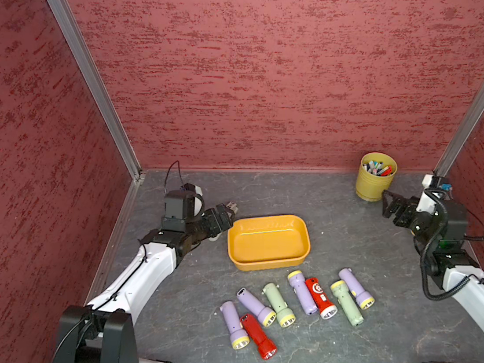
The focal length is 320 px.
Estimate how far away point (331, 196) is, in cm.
116.2
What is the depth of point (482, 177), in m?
1.028
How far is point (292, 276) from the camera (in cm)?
91.5
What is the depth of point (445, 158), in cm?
119.2
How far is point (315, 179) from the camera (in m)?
1.213
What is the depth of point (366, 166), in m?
1.093
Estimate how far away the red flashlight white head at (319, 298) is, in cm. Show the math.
Endpoints: (305, 279), (333, 317)
True span ≈ 12.6 cm
Span in the image = √((333 - 305)² + (317 - 279)²) = 47 px
Depth = focal length · true span / span in the image = 320 · 12.6 / 47 = 85.8 cm
